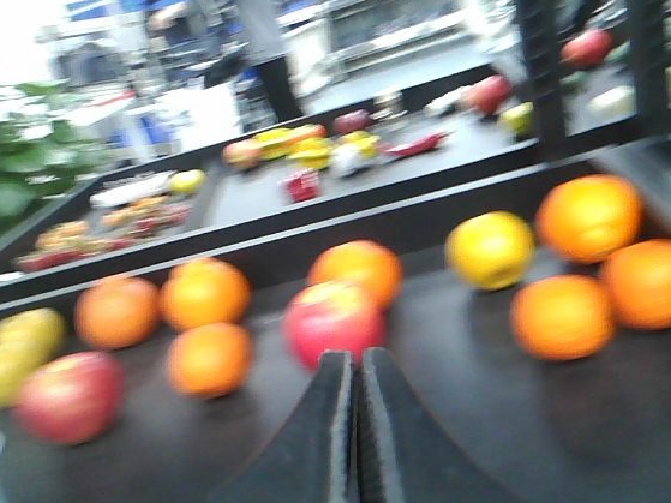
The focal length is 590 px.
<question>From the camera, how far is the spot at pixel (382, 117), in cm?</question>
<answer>149.5 centimetres.</answer>
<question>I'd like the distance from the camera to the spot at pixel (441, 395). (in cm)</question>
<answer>53.5 centimetres.</answer>
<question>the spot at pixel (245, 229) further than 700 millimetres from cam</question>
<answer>Yes.</answer>
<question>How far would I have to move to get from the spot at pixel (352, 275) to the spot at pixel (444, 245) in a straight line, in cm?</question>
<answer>20.6 centimetres.</answer>
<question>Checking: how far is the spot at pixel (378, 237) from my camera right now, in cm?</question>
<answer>81.6 centimetres.</answer>
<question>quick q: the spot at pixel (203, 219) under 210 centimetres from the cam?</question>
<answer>Yes.</answer>
